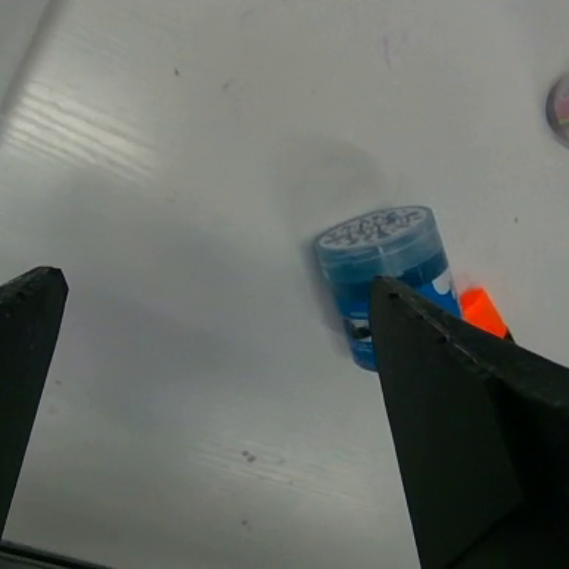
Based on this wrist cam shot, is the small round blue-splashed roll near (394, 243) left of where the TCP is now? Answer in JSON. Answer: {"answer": false}
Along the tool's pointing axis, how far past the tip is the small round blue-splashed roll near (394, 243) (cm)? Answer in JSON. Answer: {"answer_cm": 9.2}
